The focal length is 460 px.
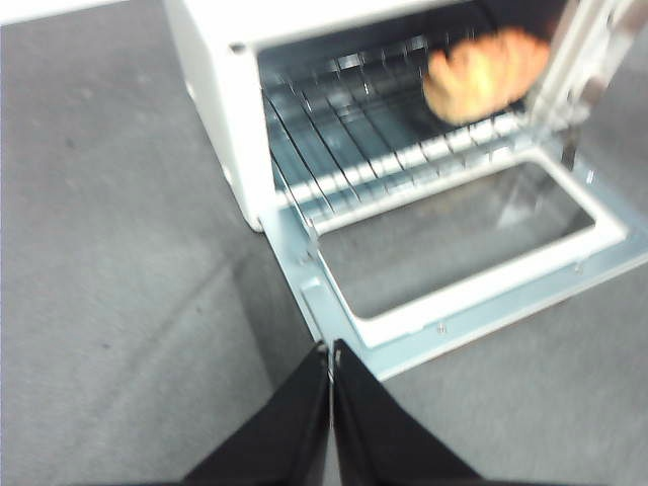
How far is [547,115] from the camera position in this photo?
44.4 centimetres

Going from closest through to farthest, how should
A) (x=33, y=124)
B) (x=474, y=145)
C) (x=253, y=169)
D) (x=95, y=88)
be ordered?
(x=253, y=169)
(x=474, y=145)
(x=33, y=124)
(x=95, y=88)

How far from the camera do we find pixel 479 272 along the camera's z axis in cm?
39.5

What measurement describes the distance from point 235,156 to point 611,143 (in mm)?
404

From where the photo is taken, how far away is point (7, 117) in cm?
50.1

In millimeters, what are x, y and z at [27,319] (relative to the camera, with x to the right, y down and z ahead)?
(-243, 61, 369)

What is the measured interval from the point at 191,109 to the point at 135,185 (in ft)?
0.386

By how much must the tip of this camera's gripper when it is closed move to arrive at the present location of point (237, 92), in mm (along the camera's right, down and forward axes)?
(-57, -119, 149)

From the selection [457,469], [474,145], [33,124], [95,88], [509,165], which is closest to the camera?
[457,469]

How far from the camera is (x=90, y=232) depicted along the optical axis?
1.368ft

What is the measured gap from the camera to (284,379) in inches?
13.46

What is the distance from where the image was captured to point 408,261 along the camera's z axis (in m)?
0.402

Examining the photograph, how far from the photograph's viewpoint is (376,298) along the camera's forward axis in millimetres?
381

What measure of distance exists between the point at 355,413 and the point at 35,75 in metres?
0.623

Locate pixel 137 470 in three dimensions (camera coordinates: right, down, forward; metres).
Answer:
(-0.129, 0.151, 0.307)

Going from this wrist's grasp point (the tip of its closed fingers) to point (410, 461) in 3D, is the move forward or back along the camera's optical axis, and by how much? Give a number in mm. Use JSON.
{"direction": "back", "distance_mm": 54}

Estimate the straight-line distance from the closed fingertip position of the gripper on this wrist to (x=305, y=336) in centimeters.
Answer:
24.3

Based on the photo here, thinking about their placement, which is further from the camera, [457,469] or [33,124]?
[33,124]

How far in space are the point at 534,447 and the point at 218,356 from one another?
23.4cm

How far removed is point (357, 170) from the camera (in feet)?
1.282

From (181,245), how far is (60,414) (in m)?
0.157

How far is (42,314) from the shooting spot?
0.371 m

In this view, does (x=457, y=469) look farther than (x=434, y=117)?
No

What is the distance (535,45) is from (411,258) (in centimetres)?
20.2

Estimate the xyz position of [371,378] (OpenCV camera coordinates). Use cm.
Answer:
(0.8, 2.8, 9.7)

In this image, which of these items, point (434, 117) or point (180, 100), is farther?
point (180, 100)

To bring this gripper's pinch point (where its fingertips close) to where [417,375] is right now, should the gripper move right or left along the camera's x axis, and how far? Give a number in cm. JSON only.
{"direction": "right", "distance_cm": 6.3}
